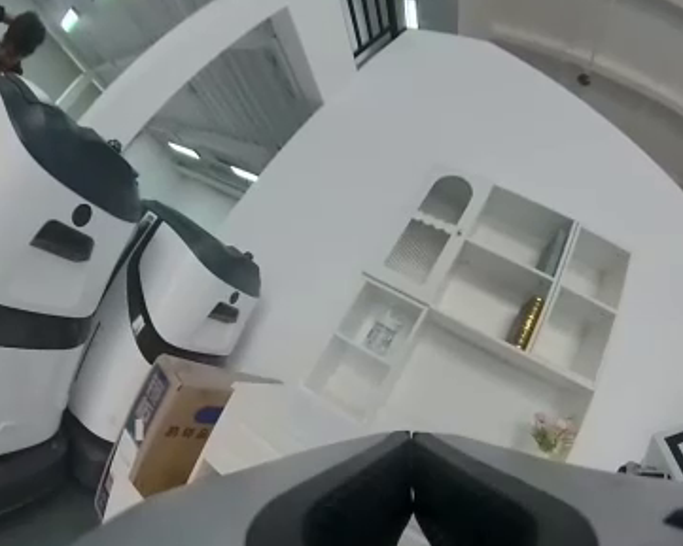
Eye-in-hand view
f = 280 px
[INFO] the surface at column 574, row 441 distance from viewpoint: 26 in
[INFO] the surface at column 415, row 276 z distance from camera: 43 in
[INFO] spatial distance the surface at column 415, row 276 to the surface at column 568, row 409: 32 in
[INFO] depth to the surface at column 568, row 409: 32 in
[INFO] dist the surface at column 214, row 189 to the surface at column 229, row 110: 79 in
[INFO] the surface at column 229, row 110 depth: 141 in
